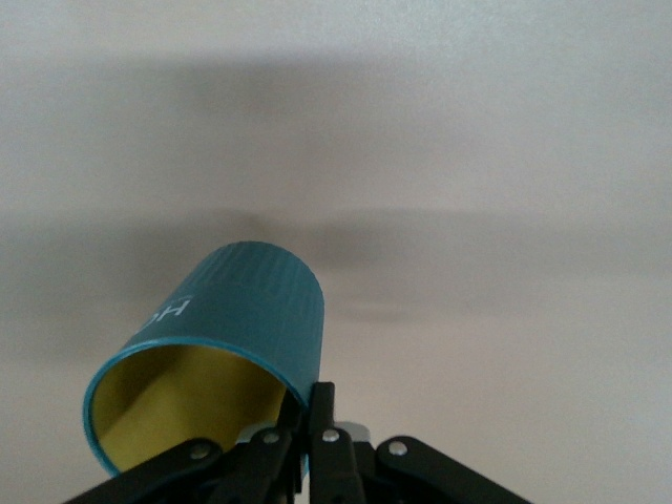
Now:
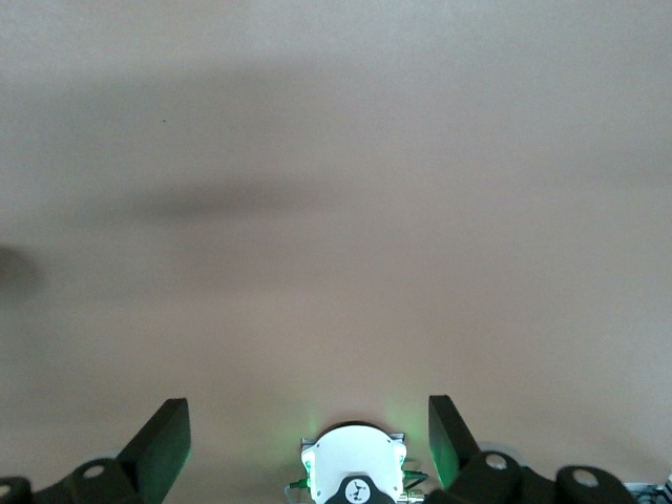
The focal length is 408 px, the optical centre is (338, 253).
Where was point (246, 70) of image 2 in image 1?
[54, 26]
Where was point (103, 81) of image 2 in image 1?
out of view
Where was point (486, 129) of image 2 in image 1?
[488, 161]
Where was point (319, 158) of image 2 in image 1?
[198, 188]
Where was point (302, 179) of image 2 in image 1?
[174, 219]
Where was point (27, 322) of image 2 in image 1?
out of view
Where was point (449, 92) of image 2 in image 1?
[423, 91]
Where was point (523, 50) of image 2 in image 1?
[566, 20]
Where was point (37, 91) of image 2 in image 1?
out of view
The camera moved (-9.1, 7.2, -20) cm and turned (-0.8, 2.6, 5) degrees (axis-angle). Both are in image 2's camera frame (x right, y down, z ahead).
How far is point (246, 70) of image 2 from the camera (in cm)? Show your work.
Match in image 1: (54, 26)
Lens distortion: small
Without the rotation = (54, 26) rotated by (0.8, -2.6, -5) degrees = (3, 38)
Shift in x = 3 - 246 = -243 px
Pixels from centre = 3 - 338 = -335 px
Depth = (focal length * move right - pixels from centre * move ahead) / shift = (408 * (-9.1) - (-335) * (-20)) / (-243) = (-3712.8 - 6700) / (-243) = -10412.8 / (-243) = 42.9 cm
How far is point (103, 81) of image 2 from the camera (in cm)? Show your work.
Match in image 1: out of view, so can't triangulate
Depth ~ 42.6 cm
